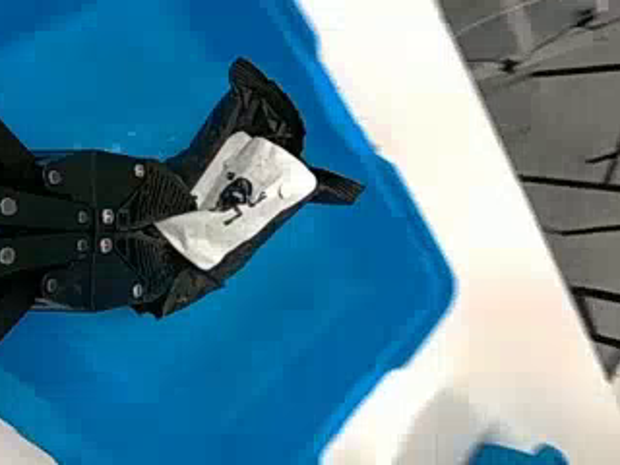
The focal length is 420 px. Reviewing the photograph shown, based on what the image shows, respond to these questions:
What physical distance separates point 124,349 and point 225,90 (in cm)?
18.5

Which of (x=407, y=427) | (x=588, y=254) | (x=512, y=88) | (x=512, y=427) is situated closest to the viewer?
(x=407, y=427)

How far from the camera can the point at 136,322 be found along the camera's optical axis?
27.2cm

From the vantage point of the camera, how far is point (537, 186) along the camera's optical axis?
1751 mm

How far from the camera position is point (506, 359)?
0.468 meters

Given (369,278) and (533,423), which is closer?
(369,278)

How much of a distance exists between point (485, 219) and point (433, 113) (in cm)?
12.8

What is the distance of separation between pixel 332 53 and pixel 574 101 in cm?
191.2

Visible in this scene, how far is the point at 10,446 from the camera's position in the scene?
244 mm

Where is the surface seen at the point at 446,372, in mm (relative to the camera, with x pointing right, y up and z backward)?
(139, -143, -423)

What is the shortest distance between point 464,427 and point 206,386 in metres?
0.293

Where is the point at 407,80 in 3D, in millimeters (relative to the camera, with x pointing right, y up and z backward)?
(88, 137, -373)

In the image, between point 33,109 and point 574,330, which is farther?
point 574,330

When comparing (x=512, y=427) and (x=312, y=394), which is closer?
(x=312, y=394)

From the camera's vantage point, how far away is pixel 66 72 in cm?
24.1

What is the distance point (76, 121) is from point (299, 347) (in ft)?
0.728

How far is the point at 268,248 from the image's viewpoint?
317 mm

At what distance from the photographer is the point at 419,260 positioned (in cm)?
30.1

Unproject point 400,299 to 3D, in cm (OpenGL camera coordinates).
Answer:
(7.0, -5.2, -32.2)

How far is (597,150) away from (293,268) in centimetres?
213.8

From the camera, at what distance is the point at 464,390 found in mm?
437

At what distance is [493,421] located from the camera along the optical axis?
18.25 inches

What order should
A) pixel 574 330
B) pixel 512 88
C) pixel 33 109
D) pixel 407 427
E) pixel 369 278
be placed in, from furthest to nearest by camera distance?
pixel 512 88
pixel 574 330
pixel 407 427
pixel 369 278
pixel 33 109
